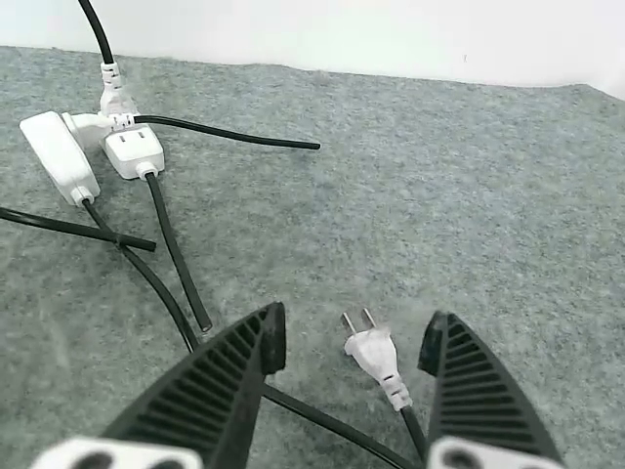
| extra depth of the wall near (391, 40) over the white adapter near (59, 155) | 6 inches |
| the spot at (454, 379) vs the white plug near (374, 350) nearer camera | the spot at (454, 379) |
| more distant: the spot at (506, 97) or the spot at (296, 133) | the spot at (506, 97) |
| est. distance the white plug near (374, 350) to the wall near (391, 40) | 12 inches |
